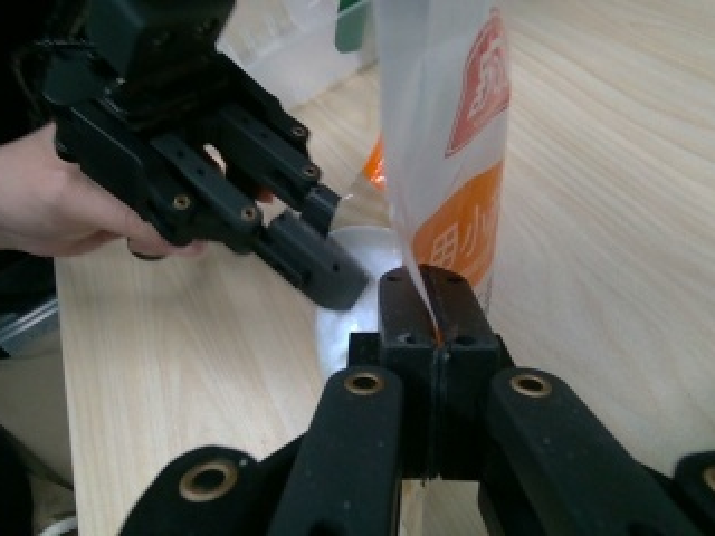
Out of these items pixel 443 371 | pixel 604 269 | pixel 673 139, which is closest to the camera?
pixel 443 371

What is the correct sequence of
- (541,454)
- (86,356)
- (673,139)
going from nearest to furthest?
(541,454)
(673,139)
(86,356)

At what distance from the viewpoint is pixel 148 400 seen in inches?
10.11

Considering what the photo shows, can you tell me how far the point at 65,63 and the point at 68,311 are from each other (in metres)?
0.190

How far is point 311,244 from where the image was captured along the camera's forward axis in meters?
0.173

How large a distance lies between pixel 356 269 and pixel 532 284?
0.101 metres

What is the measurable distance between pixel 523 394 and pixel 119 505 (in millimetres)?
228

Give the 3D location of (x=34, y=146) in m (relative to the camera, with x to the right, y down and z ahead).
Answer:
(-0.149, -0.056, 0.227)

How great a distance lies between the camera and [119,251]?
0.336 metres

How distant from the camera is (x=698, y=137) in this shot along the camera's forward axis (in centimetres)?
24.9

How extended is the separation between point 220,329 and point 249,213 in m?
0.116

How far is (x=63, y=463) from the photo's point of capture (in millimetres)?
364

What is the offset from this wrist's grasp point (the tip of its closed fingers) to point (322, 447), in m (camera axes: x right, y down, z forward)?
(-0.016, 0.015, -0.055)

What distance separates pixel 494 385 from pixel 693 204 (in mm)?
218

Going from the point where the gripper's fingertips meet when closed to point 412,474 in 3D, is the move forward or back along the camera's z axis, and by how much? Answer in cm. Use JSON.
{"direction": "back", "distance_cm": 3.5}

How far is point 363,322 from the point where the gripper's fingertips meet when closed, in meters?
0.065

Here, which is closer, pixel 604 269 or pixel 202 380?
pixel 604 269

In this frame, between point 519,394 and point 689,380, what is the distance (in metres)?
0.162

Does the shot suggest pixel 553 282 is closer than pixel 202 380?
Yes

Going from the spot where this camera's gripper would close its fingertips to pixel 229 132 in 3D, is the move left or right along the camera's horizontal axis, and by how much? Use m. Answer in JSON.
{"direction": "left", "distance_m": 0.065}

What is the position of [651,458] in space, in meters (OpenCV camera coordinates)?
(0.108, 0.070, 0.174)

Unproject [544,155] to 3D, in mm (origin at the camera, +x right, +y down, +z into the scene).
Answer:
(106, -64, 273)

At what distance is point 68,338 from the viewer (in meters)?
0.301

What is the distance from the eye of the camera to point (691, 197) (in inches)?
9.04

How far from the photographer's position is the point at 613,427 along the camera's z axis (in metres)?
0.184

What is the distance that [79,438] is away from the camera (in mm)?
256

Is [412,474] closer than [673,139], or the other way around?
[412,474]
